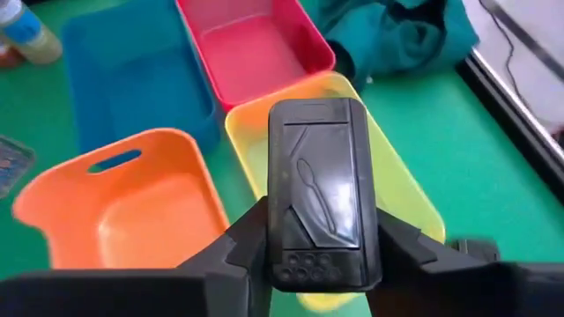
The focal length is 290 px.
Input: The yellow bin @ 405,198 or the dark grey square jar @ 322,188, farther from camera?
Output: yellow bin
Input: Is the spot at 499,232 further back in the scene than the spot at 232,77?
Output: no
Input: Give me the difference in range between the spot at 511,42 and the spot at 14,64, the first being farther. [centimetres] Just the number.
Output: 120.6
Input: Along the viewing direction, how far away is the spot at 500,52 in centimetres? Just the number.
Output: 153.6
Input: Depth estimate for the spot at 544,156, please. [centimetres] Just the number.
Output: 30.7
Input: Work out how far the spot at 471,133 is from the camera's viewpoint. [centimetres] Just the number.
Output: 33.4
